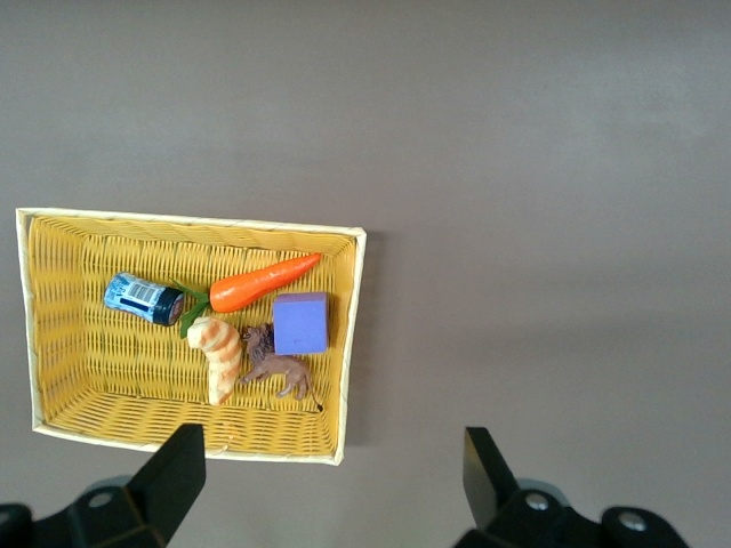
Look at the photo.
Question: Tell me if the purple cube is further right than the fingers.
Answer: No

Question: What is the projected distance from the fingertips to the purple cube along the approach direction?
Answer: About 344 mm

